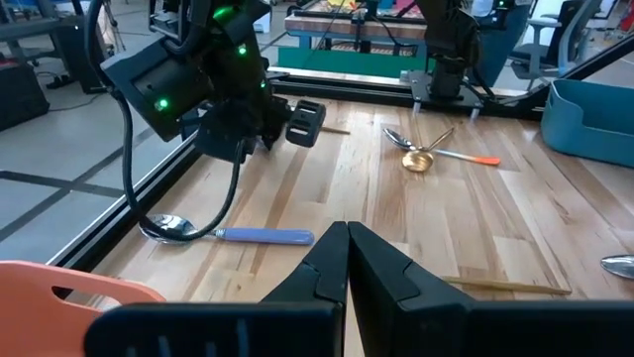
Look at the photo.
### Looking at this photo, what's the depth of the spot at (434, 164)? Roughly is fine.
roughly 18 in

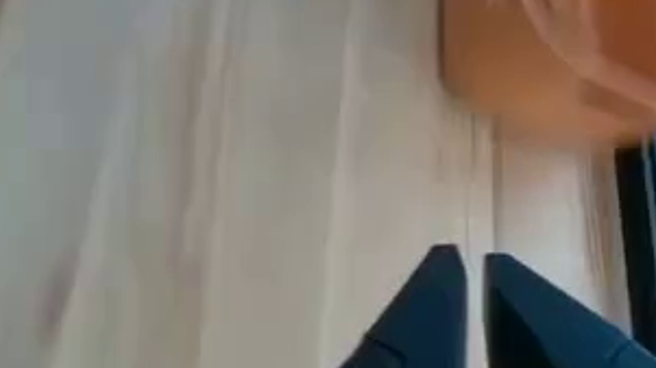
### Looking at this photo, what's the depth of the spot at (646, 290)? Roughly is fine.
roughly 14 in

